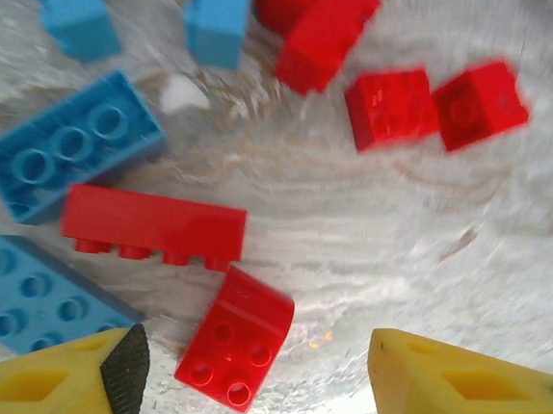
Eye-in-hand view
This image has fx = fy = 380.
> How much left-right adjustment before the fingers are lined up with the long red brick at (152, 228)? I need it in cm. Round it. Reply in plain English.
Seen from the wrist camera, the long red brick at (152, 228) is offset from the fingertips by 4 cm to the left.
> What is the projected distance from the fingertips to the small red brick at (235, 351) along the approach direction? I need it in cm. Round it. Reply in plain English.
The along-axis distance from the fingertips to the small red brick at (235, 351) works out to 4 cm.
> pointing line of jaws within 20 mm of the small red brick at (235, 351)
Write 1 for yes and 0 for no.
0
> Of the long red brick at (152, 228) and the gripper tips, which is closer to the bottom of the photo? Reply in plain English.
The gripper tips are nearer the bottom of the photo than the long red brick at (152, 228).
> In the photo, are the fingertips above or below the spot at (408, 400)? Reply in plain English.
The fingertips appear above the spot at (408, 400) in the photo.
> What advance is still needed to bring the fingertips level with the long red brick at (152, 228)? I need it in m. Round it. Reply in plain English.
Along the tool axis, the long red brick at (152, 228) sits beyond the tool tip by 0.05 m.
